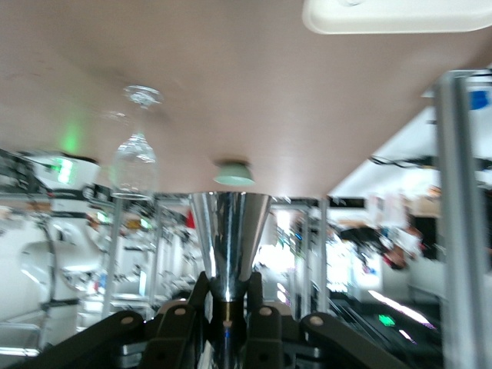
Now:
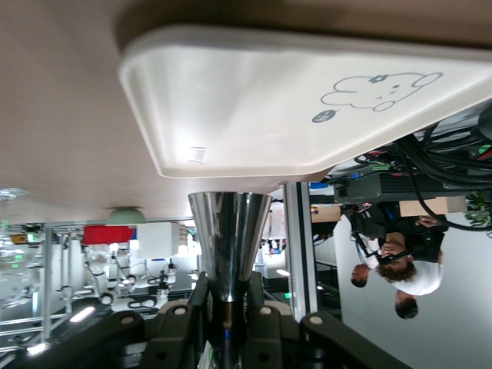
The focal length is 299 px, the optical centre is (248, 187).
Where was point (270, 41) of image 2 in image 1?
out of view
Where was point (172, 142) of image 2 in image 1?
out of view
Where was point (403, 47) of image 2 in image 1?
out of view
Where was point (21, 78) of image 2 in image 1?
out of view
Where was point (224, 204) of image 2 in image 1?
moved
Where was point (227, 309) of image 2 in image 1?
moved
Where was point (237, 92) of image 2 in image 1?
out of view
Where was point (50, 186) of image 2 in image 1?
[183, 83]
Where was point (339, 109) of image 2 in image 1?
out of view
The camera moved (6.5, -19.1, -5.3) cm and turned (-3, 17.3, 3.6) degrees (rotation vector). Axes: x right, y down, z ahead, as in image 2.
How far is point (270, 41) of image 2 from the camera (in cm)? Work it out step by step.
Same point in image 1: out of view, so can't triangulate
Depth: about 13.1 cm
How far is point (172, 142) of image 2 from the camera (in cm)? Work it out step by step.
Same point in image 1: out of view, so can't triangulate
Depth: about 28.6 cm
